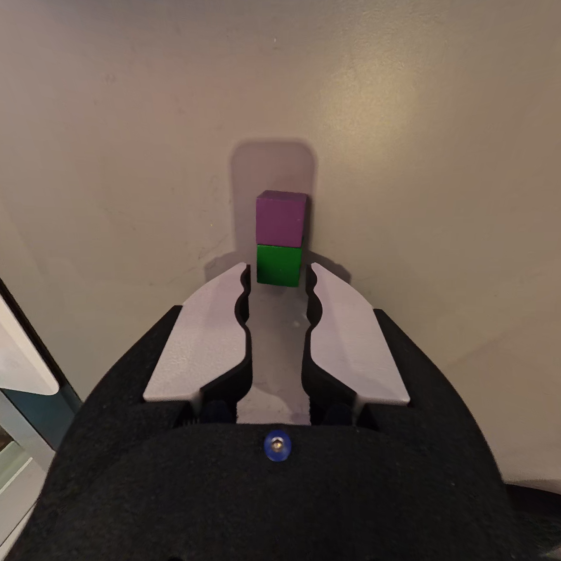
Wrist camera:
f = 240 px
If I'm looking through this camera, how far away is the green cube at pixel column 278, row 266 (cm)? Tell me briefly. Roughly 13.6 centimetres from the viewpoint.
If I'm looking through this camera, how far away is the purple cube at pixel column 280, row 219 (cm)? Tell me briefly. Roughly 12.3 centimetres from the viewpoint.
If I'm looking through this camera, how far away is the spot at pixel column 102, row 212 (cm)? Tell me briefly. Roughly 16.2 centimetres from the viewpoint.
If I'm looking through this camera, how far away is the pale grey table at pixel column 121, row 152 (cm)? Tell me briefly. Roughly 14.1 centimetres from the viewpoint.
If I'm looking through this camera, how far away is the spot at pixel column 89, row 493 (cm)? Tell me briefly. Roughly 4.3 centimetres from the viewpoint.
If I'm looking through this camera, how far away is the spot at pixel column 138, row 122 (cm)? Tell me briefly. Roughly 13.2 centimetres from the viewpoint.
